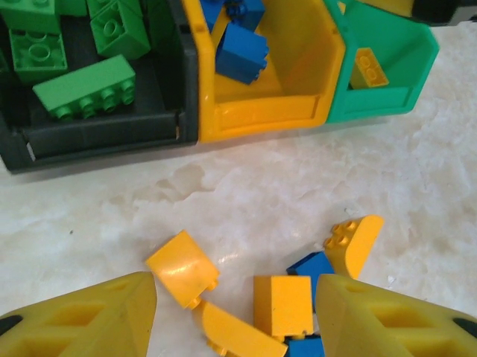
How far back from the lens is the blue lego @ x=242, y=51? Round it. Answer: 0.25 m
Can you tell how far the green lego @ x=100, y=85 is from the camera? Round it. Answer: 0.20 m
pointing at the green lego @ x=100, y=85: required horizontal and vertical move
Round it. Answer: left: 0.09 m, up: 0.04 m
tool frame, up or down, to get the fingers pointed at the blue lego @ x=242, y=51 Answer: up
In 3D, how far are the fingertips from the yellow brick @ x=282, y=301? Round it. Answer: 0.12 m
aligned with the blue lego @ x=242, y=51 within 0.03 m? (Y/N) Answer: N
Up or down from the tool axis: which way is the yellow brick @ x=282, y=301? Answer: down
